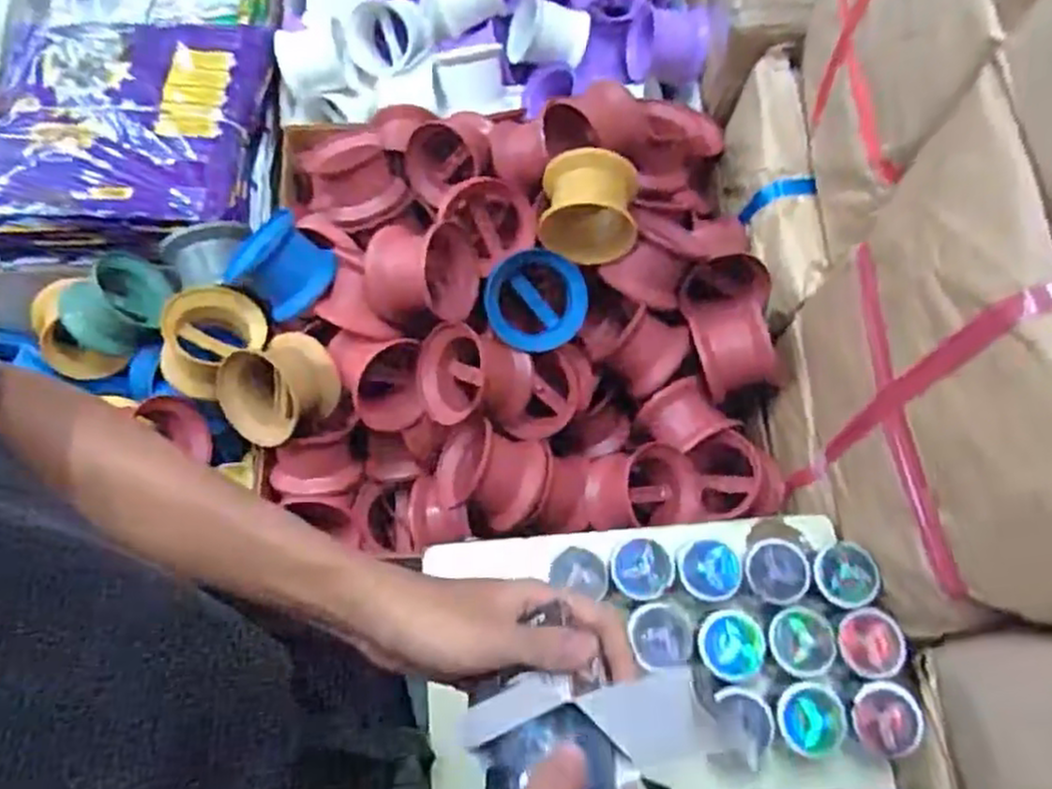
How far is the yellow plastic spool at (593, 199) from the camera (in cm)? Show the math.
Opposite edges: (588, 147), (588, 266)
Actual size ≈ 13.6 cm
Size in pixels = 266 - 147 = 119 px
Focal length ≈ 750 px
Depth = focal length × actual size / size in pixels = 750 × 13.6 / 119 = 85.7 cm
